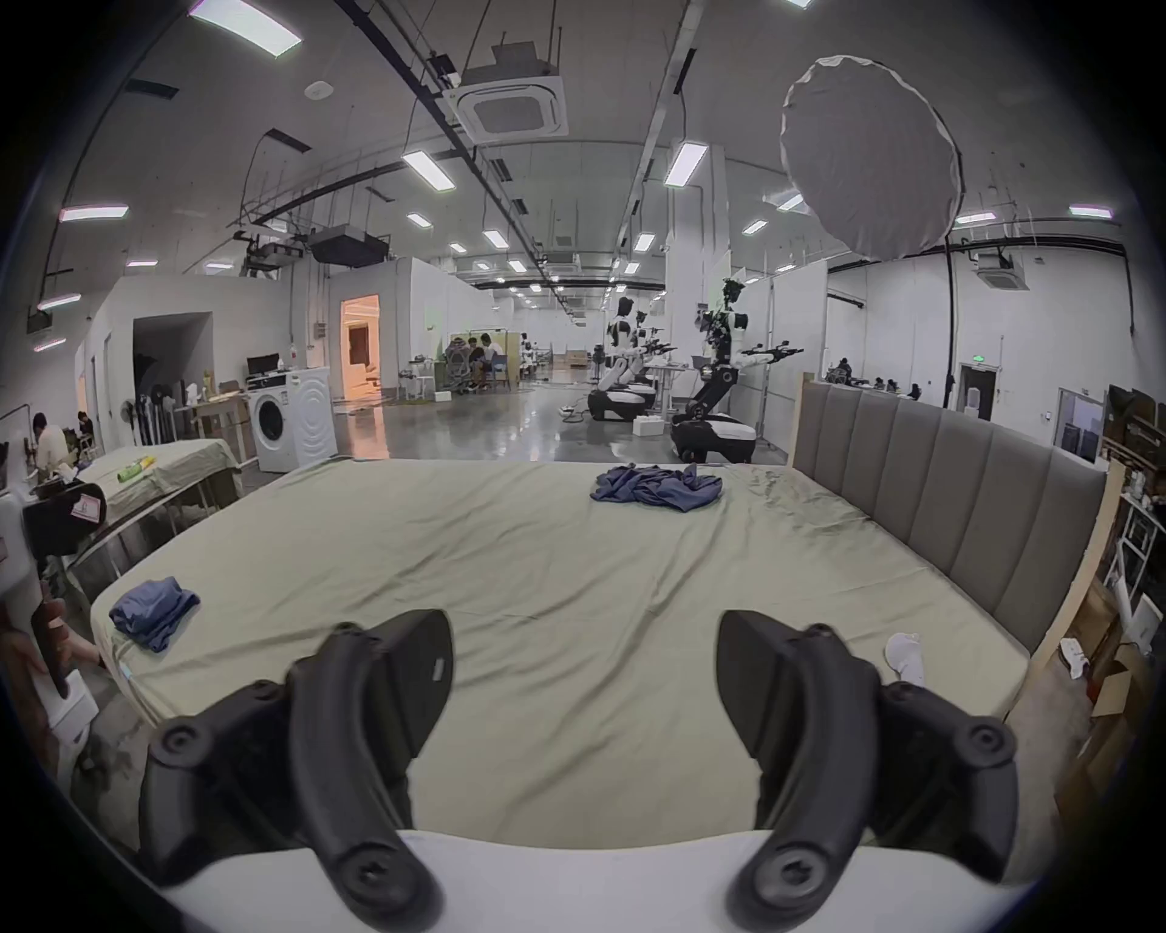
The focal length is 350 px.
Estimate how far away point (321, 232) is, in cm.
420.0
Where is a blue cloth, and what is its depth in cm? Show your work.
Location: (686, 491)
Endpoints: (598, 486), (721, 489)
Size in pixels = √((721 − 598)² + (489 − 486)²) = 123 px
Actual size ≈ 34.4 cm
Distance = focal length × actual size ÷ size in pixels = 350 × 34.4 ÷ 123 = 97.9 cm
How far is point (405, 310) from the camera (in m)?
6.08
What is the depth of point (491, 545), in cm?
66.4
